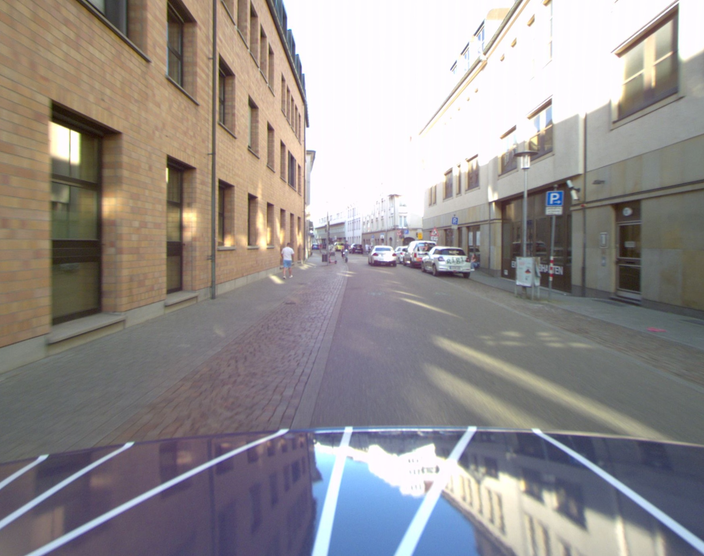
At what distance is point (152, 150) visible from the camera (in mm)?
7101

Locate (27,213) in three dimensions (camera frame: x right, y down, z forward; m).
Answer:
(-4.08, -0.82, 4.49)

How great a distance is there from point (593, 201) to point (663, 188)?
272cm

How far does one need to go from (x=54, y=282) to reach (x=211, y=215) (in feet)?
15.3

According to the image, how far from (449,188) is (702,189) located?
21517 mm

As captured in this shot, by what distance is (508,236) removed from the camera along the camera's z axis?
64.0 feet

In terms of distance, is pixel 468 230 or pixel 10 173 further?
pixel 468 230

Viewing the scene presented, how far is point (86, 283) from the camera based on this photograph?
6.30m

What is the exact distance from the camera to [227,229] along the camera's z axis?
39.9ft

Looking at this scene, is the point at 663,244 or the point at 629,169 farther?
the point at 629,169

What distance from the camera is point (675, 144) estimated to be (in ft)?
26.6

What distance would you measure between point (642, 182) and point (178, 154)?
450 inches

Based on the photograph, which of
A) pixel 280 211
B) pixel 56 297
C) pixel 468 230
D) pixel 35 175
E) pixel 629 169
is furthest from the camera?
pixel 468 230

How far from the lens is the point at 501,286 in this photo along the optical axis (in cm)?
1604

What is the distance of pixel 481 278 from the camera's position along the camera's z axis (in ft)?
64.4

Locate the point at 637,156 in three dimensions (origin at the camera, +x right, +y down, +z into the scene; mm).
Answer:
(7423, -3179, 9316)

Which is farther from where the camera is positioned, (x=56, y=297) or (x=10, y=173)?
(x=56, y=297)

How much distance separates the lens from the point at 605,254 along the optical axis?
10.8 metres

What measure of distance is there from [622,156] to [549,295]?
583cm

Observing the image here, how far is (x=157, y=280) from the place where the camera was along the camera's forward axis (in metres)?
7.57

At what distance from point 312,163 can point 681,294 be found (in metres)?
43.6

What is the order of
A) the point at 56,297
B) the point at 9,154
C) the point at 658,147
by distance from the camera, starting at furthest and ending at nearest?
the point at 658,147
the point at 56,297
the point at 9,154

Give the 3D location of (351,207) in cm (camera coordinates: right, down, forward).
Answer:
(-18, -1571, 7837)
